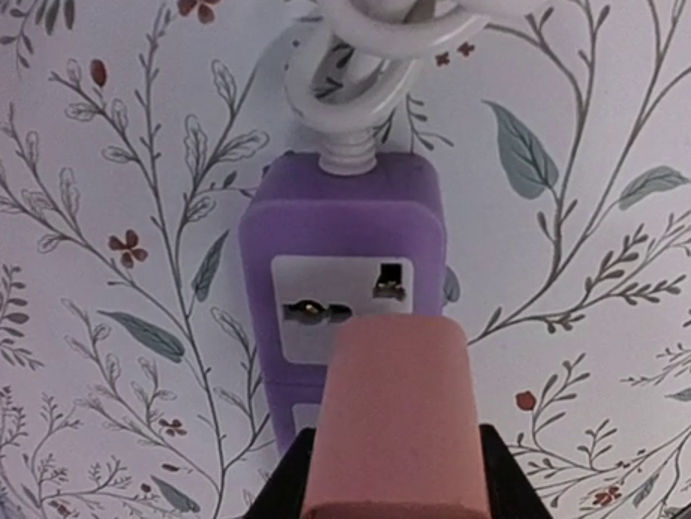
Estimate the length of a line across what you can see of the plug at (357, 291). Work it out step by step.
Physical size ≈ 4.9 cm
Opposite edges: (250, 307), (443, 279)
Size in pixels = √((443 − 250)² + (307 − 279)²) = 195 px
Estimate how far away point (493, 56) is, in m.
0.129
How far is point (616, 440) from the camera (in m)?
0.188
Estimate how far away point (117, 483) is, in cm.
20.6
